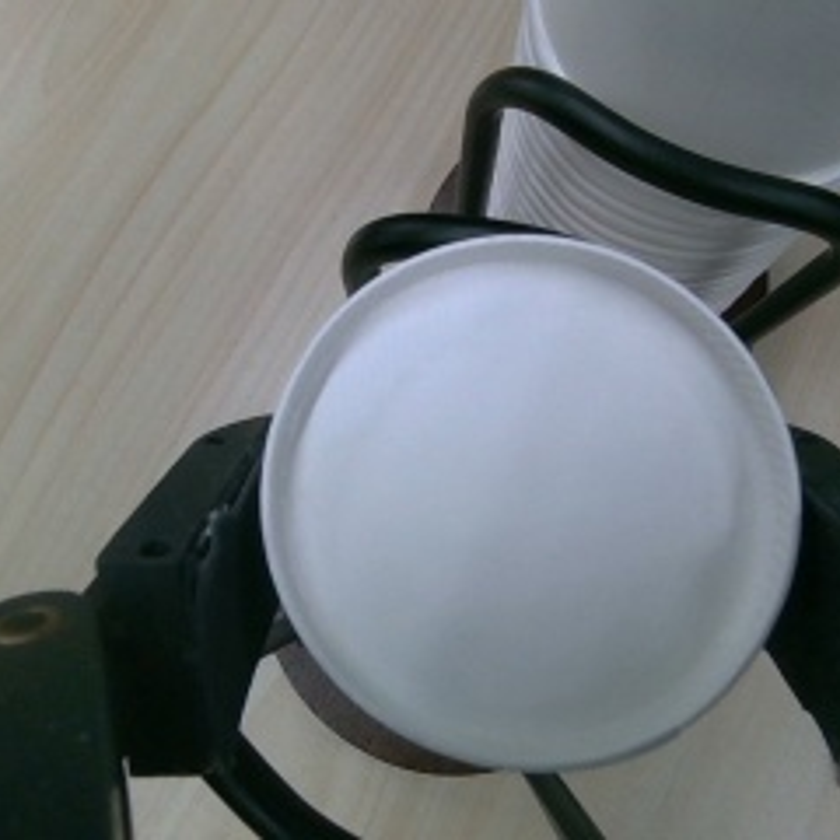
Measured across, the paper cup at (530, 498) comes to 2.1 inches.
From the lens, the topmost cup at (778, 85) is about 4.3 inches away.
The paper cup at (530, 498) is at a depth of 3.1 inches.
